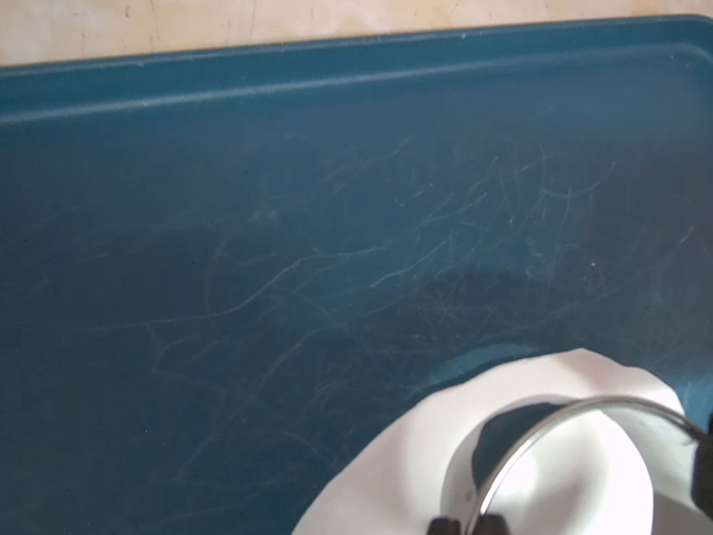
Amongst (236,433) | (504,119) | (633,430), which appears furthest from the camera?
(504,119)

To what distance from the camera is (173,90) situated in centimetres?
15.6

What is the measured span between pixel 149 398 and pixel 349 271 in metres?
0.07

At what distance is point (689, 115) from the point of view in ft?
0.54

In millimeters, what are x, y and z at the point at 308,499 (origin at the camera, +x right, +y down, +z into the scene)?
(-13, 66, 135)

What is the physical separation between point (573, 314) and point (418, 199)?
0.07m

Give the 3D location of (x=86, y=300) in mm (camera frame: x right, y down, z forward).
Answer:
(-73, 9, 144)

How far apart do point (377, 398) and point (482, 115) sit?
0.10 m

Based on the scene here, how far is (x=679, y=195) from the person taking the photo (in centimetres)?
15.9

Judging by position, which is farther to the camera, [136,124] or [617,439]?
[136,124]

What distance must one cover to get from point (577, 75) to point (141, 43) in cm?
15.5

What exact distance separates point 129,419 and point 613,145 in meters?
0.19

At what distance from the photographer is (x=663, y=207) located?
0.516ft

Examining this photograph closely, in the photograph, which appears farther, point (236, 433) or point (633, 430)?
point (236, 433)

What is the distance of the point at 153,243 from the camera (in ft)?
0.48

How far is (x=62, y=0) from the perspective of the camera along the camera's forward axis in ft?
0.54

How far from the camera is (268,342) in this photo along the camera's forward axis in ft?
0.47

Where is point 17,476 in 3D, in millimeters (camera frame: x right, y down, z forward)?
(-86, 52, 136)

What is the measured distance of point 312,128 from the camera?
0.16 meters

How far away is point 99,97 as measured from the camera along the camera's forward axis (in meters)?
0.15

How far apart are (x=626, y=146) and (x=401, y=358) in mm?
123

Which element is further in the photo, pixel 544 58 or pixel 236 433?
pixel 544 58

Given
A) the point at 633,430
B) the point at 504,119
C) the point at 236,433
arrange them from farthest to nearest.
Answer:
the point at 504,119 → the point at 236,433 → the point at 633,430
